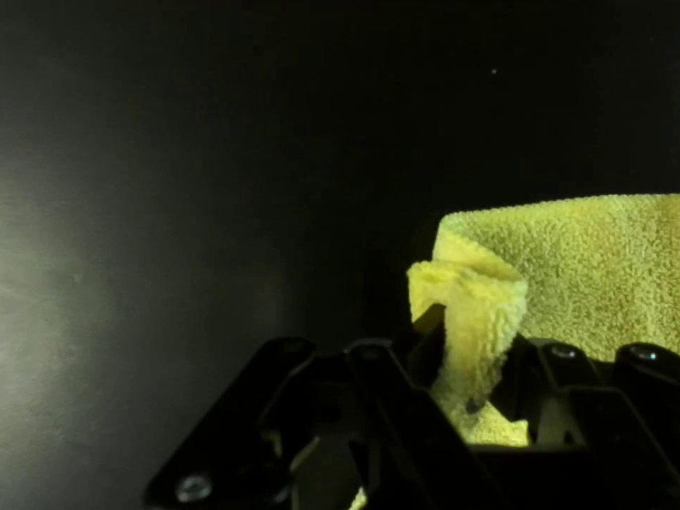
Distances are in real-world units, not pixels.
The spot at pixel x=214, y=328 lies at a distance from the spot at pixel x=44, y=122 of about 0.084 m.
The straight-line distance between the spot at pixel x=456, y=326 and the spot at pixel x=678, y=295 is 0.080 m.
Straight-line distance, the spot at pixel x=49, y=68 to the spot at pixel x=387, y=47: 0.104 m.
